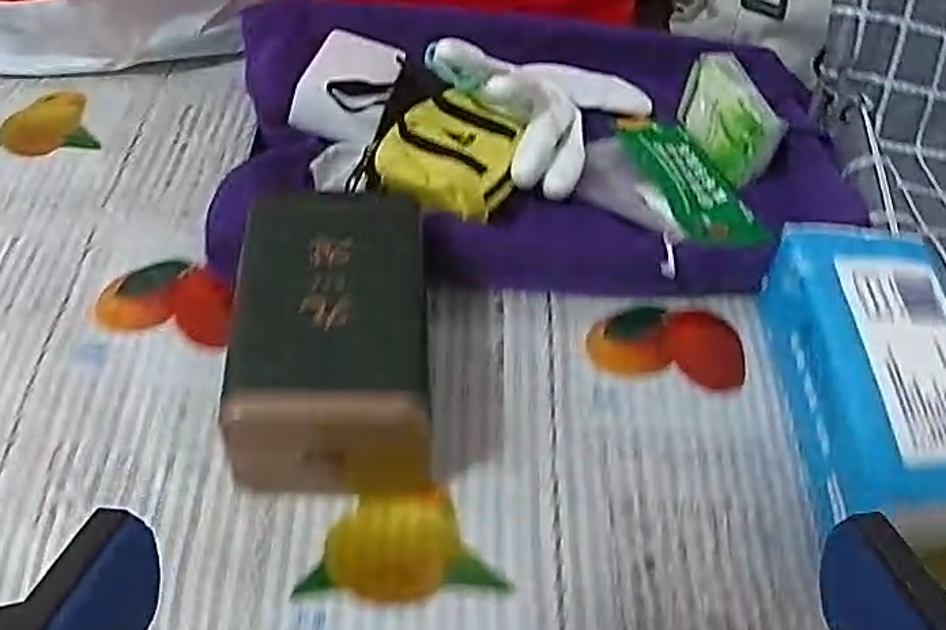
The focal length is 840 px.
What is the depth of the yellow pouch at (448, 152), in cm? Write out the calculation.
Physical size ≈ 7.0 cm
Endpoints: (389, 125), (509, 181)
Size in pixels = √((509 - 389)² + (181 - 125)²) = 132 px
Depth = focal length · physical size / size in pixels = 840 · 7.0 / 132 = 44.5 cm
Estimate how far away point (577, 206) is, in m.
0.459
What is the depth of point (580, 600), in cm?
32.0
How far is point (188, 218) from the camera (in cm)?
43.1
